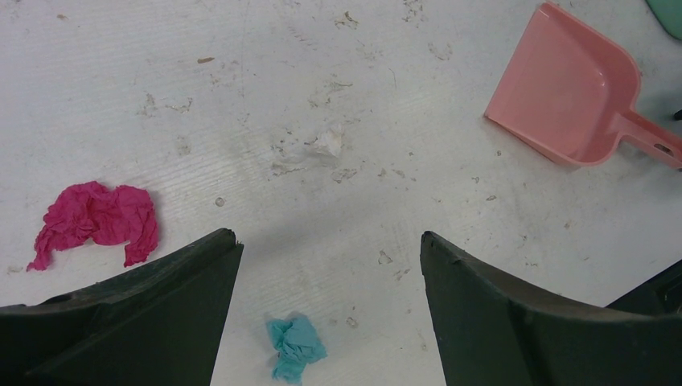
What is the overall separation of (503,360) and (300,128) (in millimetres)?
240

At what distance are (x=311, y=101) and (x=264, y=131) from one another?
47mm

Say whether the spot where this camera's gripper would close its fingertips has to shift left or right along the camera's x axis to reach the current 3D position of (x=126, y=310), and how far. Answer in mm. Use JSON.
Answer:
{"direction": "left", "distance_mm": 40}

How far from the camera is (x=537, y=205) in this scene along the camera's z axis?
346 mm

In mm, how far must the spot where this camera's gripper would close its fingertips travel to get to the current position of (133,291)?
81

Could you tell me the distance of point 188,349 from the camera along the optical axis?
0.102 m

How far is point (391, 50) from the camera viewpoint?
0.310 metres

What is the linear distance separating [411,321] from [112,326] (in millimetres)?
271

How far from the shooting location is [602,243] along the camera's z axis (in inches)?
14.43

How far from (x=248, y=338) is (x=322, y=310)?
2.37 inches

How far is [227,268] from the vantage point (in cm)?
13.4

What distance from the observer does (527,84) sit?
0.347m

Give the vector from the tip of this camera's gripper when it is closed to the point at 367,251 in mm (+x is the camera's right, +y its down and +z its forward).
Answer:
(30, 29, 146)

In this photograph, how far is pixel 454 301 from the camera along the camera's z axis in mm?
103

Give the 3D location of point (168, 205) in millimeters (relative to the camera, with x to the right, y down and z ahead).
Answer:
(-126, 6, 255)

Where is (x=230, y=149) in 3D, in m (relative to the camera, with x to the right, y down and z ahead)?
(-0.084, -0.037, 0.269)

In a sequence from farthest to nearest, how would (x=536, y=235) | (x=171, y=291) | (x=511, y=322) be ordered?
(x=536, y=235) > (x=171, y=291) > (x=511, y=322)

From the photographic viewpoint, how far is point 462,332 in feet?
0.317

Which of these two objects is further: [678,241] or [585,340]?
[678,241]

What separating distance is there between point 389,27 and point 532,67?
158mm

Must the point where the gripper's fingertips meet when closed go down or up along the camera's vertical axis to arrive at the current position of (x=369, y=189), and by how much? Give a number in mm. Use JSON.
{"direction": "up", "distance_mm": 24}

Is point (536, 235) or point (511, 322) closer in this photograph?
point (511, 322)

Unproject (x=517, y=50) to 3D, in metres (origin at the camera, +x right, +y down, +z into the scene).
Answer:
(0.179, -0.148, 0.346)

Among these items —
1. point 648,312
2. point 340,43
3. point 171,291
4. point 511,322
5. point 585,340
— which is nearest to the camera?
point 585,340

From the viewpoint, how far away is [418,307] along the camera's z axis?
1.003ft

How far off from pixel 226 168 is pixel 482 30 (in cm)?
27.7
